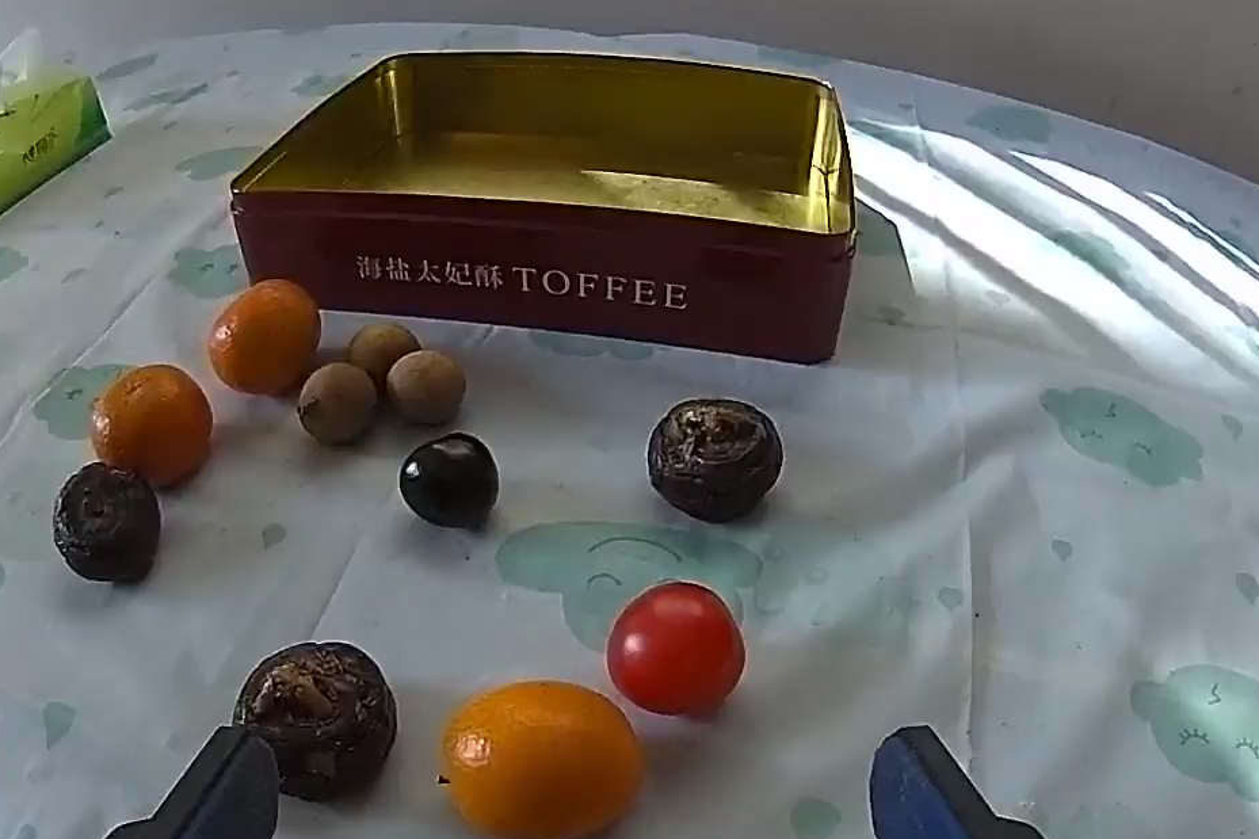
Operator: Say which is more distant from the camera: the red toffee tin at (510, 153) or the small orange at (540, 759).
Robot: The red toffee tin.
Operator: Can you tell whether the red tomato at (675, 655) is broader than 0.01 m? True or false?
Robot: True.
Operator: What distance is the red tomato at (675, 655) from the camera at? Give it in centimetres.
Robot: Around 17.9 cm.
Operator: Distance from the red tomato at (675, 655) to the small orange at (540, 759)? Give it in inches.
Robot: Around 1.6 in.
